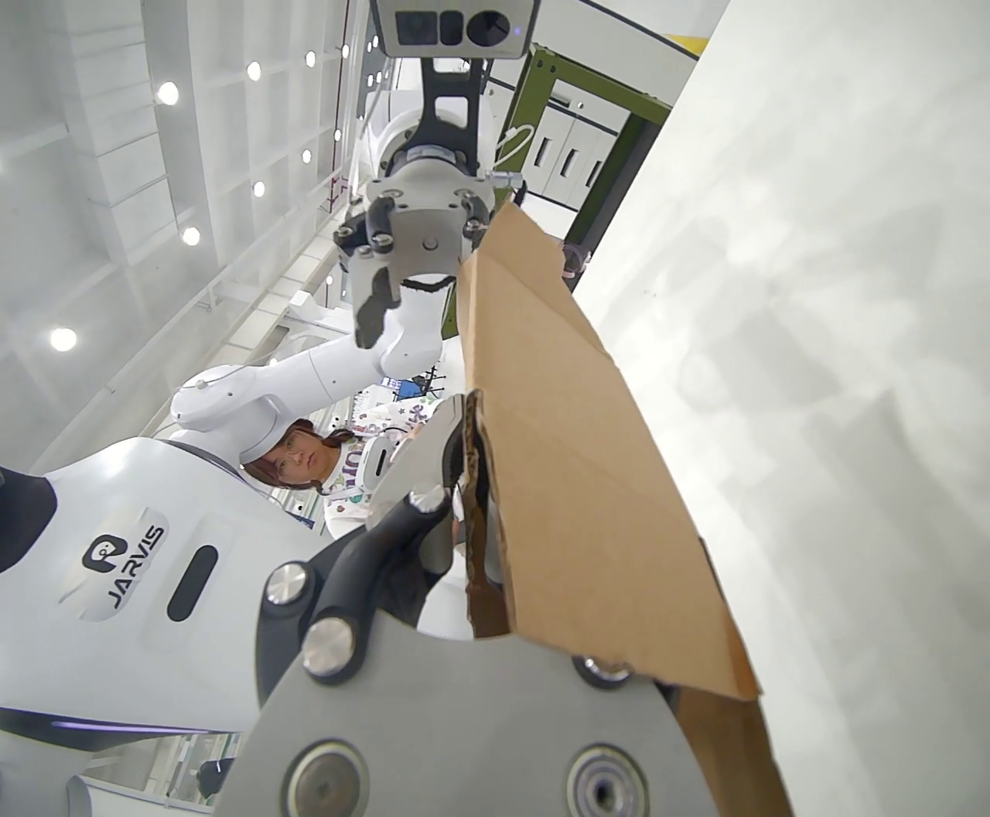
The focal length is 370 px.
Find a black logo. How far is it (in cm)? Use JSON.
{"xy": [108, 545], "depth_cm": 29.9}
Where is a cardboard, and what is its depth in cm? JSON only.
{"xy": [606, 569], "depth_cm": 7.4}
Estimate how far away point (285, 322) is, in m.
5.66
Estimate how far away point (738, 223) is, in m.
0.31
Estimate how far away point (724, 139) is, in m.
0.34
